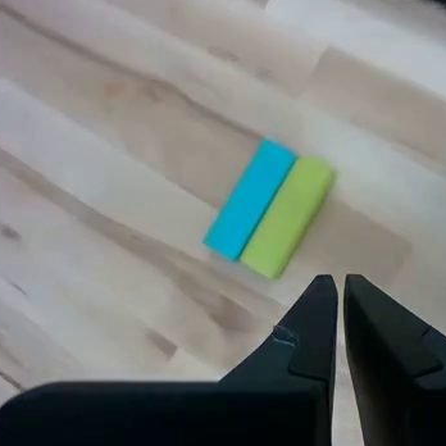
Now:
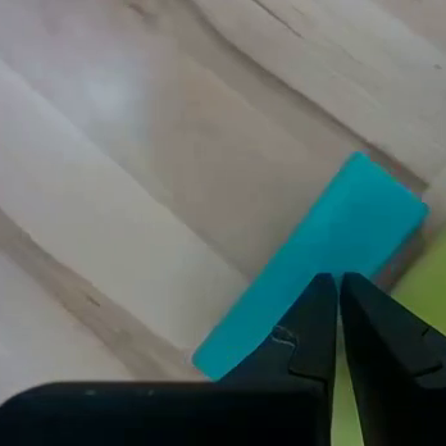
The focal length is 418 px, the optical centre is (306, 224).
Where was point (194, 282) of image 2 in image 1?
[190, 216]
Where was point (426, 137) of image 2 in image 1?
[287, 131]
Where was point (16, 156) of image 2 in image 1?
[90, 173]
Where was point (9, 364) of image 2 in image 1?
[88, 285]
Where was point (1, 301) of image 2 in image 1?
[83, 251]
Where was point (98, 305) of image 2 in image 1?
[139, 239]
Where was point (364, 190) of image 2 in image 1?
[262, 152]
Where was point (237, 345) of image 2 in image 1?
[214, 227]
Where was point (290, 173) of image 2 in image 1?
[231, 156]
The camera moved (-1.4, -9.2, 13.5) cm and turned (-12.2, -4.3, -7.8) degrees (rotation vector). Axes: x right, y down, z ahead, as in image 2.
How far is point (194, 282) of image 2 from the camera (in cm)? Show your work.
In image 1: (190, 216)
Lens distortion: small
Corrected for the turn = (190, 216) rotated by (12.2, 4.3, 7.8) degrees = (228, 112)
Disparity in y = 112 - 282 = -170 px
Pixels from centre = 112 - 224 = -112 px
Depth = (focal length * move down - pixels from centre * move ahead) / disparity = (418 * (-9.2) - (-112) * 13.5) / (-170) = (-3845.6 - (-1512)) / (-170) = -2333.6 / (-170) = 13.7 cm
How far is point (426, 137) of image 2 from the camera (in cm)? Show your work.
In image 1: (287, 131)
Lens distortion: small
Corrected for the turn = (287, 131) rotated by (12.2, 4.3, 7.8) degrees = (338, 32)
Disparity in y = 32 - 137 = -105 px
Pixels from centre = 32 - 224 = -192 px
Depth = (focal length * move down - pixels from centre * move ahead) / disparity = (418 * (-9.2) - (-192) * 13.5) / (-105) = (-3845.6 - (-2592)) / (-105) = -1253.6 / (-105) = 11.9 cm
